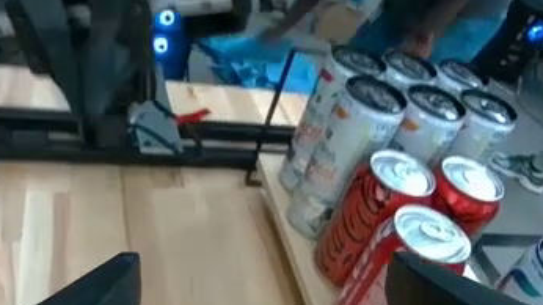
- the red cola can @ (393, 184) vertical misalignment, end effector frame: 7.7 centimetres down.
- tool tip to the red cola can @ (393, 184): 30.6 centimetres.
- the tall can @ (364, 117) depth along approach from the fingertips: 31.3 centimetres.
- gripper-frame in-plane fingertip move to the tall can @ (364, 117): 10.0 centimetres to the right and 3.4 centimetres down.
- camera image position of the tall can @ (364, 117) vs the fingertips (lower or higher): Higher.
